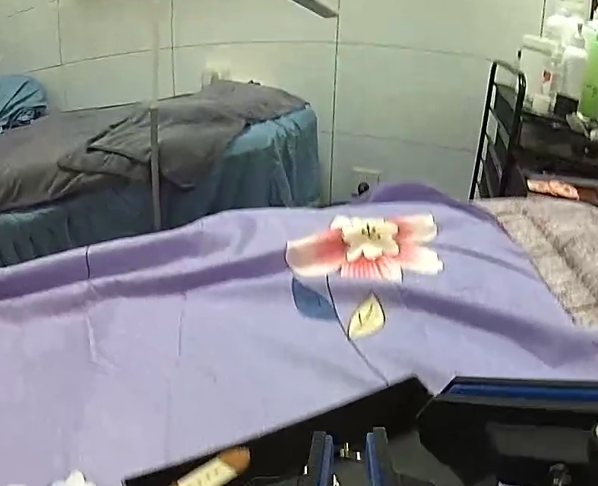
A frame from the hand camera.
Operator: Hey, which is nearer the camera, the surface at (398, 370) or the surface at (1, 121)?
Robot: The nearer one is the surface at (398, 370).
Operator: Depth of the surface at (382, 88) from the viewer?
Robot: About 52.8 inches.
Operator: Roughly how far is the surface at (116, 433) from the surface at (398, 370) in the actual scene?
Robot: The distance is about 8.6 inches.
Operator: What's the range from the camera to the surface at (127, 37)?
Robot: Maybe 60.3 inches.
